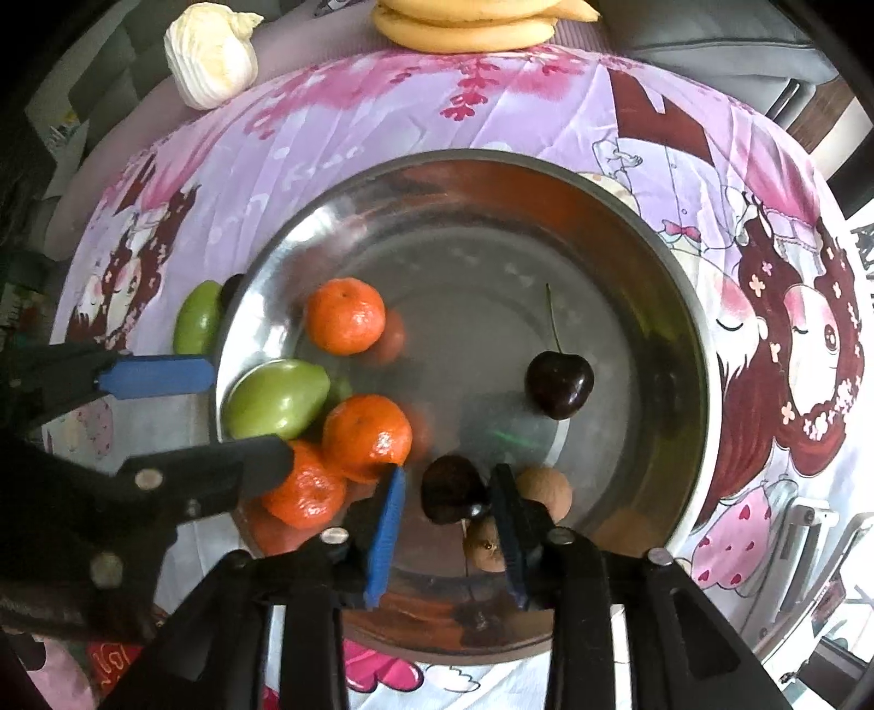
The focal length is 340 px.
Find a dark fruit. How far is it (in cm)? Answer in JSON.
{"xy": [453, 491], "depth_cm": 12.2}
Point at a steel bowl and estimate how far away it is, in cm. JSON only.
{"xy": [462, 237], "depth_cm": 15.9}
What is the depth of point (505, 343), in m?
0.151
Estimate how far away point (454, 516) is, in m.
0.122
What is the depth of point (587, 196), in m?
0.120
